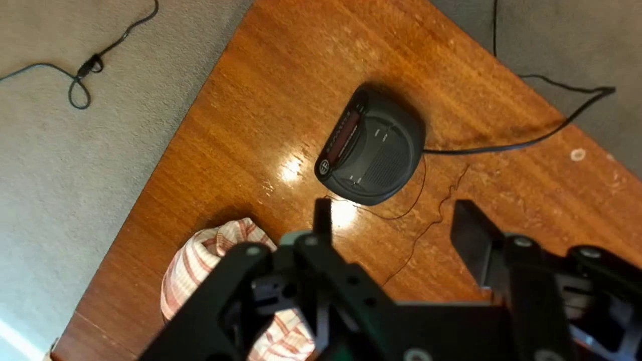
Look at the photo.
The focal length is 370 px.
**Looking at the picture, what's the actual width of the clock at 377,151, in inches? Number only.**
4.4

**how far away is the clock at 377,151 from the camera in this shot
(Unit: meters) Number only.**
0.423

